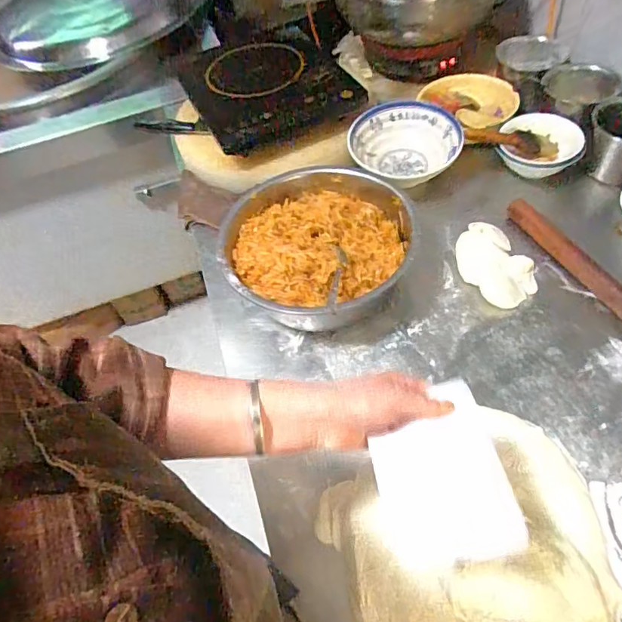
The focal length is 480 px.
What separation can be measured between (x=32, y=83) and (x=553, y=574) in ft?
5.472

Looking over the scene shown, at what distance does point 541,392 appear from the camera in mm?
617

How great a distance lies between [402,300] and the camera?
0.728m

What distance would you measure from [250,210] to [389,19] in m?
0.516

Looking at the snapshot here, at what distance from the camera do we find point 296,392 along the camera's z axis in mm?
373

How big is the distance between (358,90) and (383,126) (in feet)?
0.294

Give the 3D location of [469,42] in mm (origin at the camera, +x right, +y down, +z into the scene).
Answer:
(366, -617, 1116)

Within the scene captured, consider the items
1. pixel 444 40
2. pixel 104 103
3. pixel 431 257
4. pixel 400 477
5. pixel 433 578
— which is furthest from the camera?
pixel 104 103

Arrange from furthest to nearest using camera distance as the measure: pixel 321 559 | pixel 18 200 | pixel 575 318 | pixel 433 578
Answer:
pixel 18 200, pixel 575 318, pixel 321 559, pixel 433 578

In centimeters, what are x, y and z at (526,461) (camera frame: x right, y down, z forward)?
(24.3, 17.0, 51.3)

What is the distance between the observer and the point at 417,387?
388 mm

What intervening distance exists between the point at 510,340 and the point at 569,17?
78.8 centimetres

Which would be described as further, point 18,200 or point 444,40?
point 18,200

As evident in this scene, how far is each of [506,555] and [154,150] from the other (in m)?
1.227

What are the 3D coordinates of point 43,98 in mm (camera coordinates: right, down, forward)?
(-706, -560, 1346)

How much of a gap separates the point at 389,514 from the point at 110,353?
325 millimetres

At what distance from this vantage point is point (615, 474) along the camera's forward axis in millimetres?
539

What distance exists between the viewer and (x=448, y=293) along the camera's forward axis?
74.3 cm

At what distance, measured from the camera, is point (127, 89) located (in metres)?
1.307

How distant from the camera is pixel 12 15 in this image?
1471mm

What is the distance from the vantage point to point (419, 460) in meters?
0.492

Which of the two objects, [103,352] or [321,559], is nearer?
[103,352]
